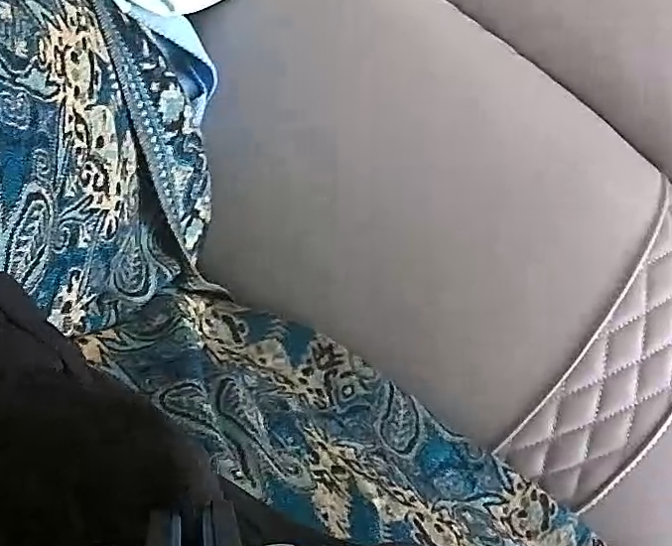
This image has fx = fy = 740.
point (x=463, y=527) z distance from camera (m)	0.394
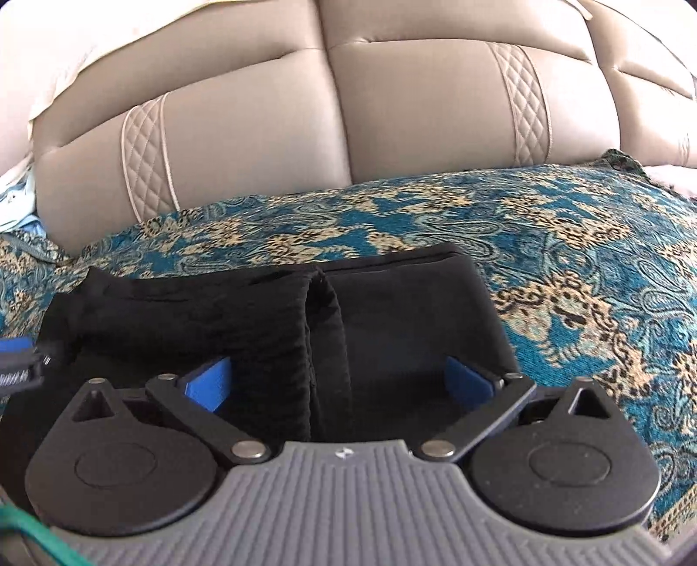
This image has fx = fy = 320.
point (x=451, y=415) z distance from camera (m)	0.124
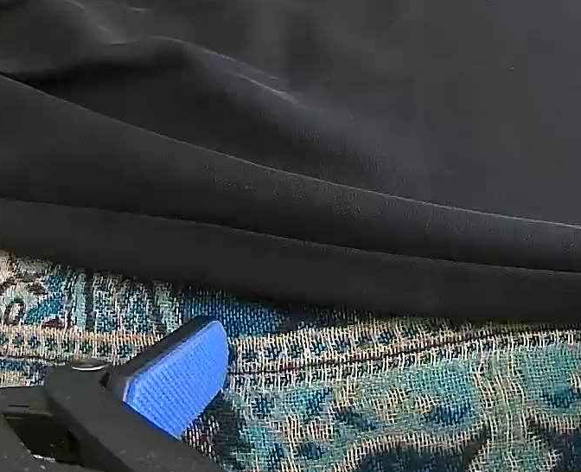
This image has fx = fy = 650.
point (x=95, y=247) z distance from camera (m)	0.180
